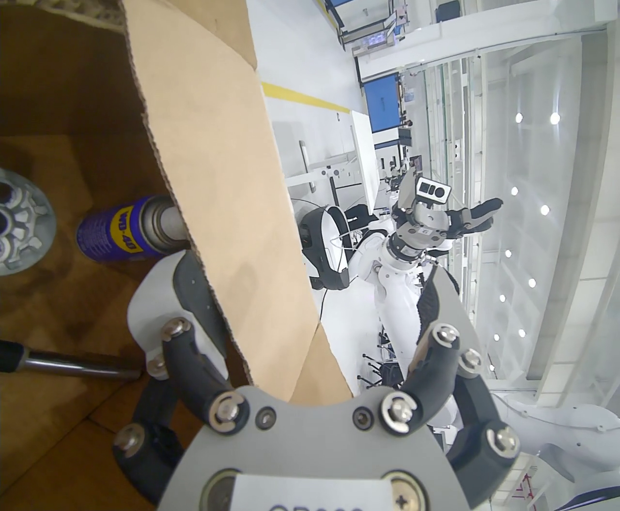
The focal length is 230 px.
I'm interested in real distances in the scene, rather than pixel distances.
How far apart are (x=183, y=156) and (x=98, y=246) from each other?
12.9cm

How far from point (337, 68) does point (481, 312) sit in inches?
301.09

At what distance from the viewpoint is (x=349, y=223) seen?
7.002ft

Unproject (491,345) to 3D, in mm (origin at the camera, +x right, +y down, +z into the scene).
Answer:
(5462, 2823, 6964)

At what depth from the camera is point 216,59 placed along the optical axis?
0.13m

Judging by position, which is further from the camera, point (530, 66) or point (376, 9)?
point (530, 66)

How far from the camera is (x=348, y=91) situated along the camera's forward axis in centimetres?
450.4

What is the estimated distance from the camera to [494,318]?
695.6 cm

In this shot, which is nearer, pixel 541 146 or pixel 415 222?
pixel 415 222

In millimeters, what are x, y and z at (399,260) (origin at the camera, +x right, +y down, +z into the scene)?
(150, 9, 418)

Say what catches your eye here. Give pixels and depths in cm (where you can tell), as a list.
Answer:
- grey toothed metal disc (19, 227)
- blue spray can (121, 234): 15.4 cm
- metal rod (73, 363): 16.1 cm

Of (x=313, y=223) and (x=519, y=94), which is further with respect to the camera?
(x=519, y=94)

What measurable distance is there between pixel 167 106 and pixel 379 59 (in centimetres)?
745.8

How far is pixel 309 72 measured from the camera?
258.9 cm

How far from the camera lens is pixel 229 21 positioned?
138mm

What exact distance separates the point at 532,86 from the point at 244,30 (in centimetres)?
906.9

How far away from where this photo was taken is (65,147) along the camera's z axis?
6.92 inches

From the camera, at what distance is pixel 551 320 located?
575.0cm
